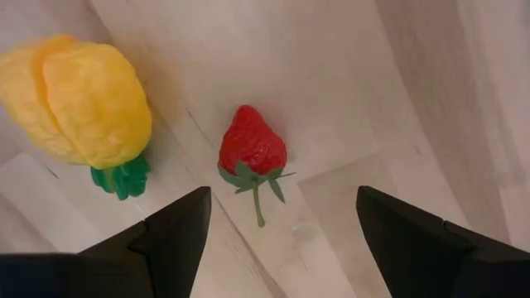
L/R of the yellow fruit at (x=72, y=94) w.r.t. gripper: Left.
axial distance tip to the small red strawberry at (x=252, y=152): 1.0 centimeters.
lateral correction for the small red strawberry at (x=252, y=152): Left.
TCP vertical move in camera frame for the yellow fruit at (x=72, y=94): Up.
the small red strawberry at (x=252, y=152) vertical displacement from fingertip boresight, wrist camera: 1.5 centimeters up.
